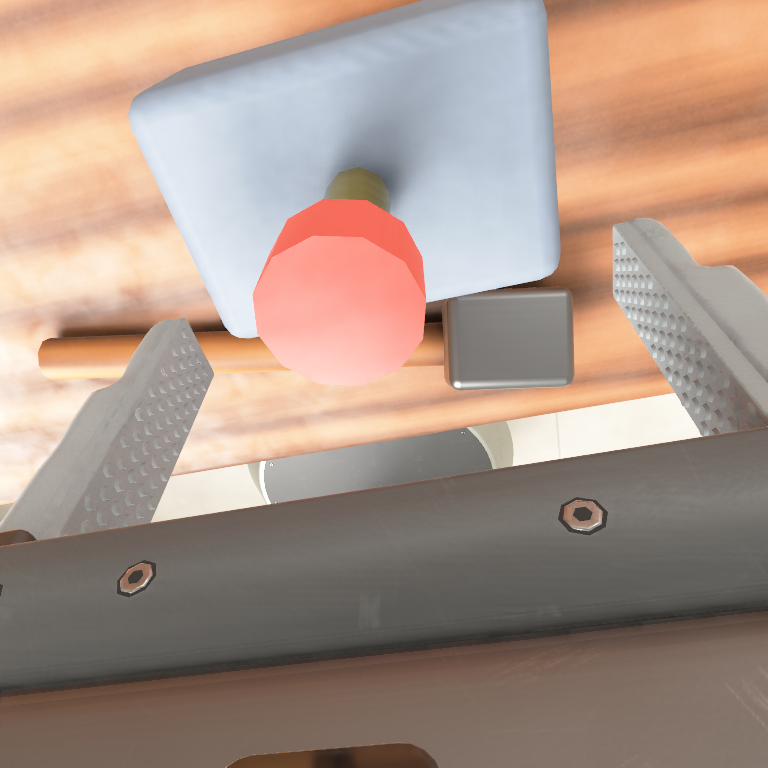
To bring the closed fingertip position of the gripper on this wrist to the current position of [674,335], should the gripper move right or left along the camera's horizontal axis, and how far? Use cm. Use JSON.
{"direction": "right", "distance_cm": 5.3}

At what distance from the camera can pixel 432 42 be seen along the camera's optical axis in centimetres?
14.7

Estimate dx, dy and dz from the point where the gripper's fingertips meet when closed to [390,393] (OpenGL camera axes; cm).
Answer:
(0.1, -2.7, -23.3)

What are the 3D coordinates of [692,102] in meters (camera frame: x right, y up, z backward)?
(0.148, 0.135, -0.274)

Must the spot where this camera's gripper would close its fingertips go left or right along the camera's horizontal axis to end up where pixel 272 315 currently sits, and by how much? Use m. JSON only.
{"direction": "left", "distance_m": 0.026}

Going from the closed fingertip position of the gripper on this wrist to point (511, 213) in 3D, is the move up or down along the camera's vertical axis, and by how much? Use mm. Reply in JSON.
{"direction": "up", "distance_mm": 31}

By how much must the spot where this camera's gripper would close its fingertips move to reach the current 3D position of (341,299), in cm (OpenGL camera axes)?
(-1.1, -0.4, 3.7)

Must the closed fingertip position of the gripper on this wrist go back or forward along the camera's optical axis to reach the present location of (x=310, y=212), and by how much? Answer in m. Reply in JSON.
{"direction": "back", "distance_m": 0.031}

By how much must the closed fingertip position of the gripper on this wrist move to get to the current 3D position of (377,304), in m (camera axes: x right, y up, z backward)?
(-0.004, -0.005, 0.036)

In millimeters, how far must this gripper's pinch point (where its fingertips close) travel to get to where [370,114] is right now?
55

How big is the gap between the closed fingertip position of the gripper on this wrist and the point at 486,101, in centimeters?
6.2

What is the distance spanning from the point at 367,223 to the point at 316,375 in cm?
3.5

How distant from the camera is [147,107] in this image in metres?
0.159

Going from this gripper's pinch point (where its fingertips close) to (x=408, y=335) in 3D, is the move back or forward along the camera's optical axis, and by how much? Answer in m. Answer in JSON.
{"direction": "back", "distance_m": 0.032}

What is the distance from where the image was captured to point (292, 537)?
0.065 meters

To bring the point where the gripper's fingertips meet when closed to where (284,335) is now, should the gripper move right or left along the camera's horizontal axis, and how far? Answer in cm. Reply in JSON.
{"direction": "left", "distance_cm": 2.4}

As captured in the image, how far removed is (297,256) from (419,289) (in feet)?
0.081

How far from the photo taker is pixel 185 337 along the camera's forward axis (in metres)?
0.151

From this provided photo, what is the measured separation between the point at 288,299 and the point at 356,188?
0.052 metres

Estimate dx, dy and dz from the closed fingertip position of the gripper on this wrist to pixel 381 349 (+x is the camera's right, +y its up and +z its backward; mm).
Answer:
(-3, -13, 29)
